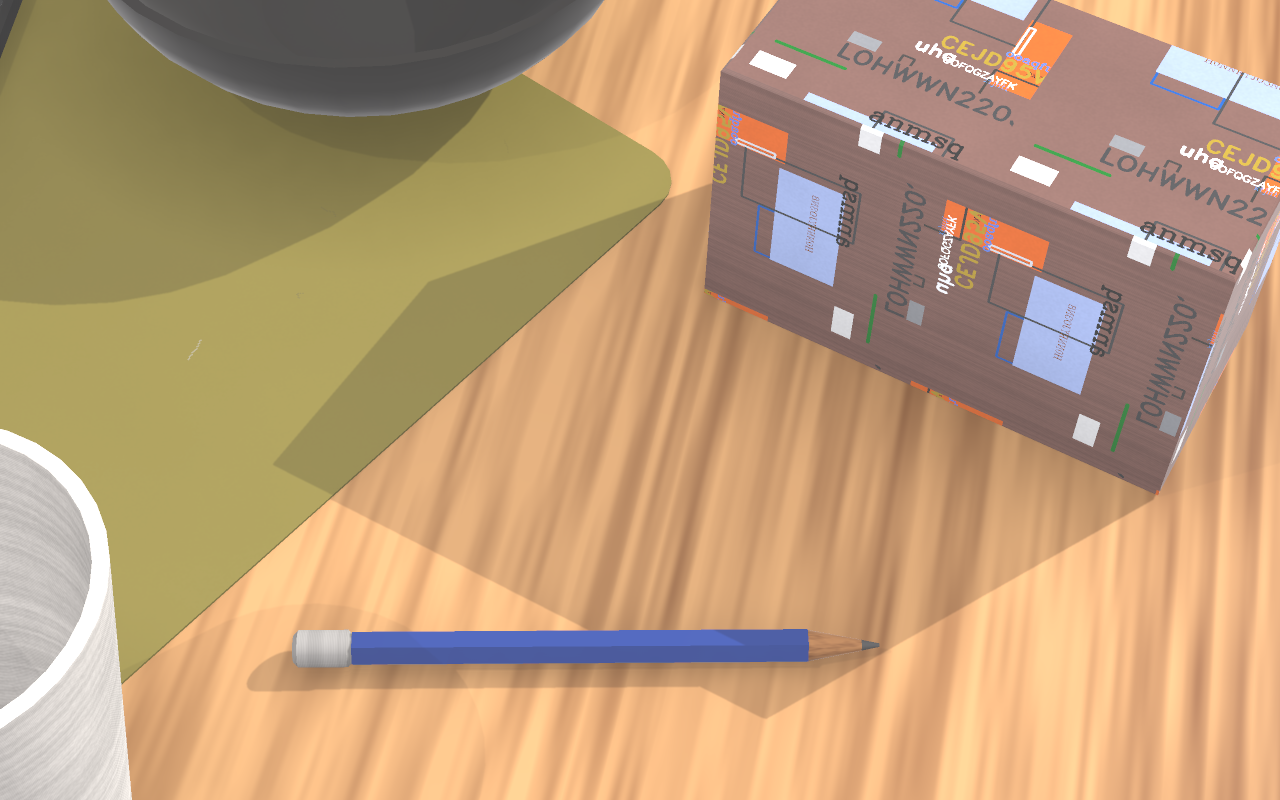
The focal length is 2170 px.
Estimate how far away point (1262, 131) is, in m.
0.465
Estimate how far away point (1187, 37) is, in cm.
59.5
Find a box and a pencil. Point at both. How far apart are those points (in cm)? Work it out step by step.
Box: at (1001, 211), depth: about 45.9 cm
Pencil: at (566, 647), depth: about 46.1 cm
Offset across the image: about 13.1 cm
Depth offset = 46.1 - 45.9 = 0.2 cm
Total distance = sqrt(offset across the image^2 + depth offset^2) = sqrt(13.1^2 + 0.2^2) = 13.1 cm
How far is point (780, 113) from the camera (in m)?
0.473
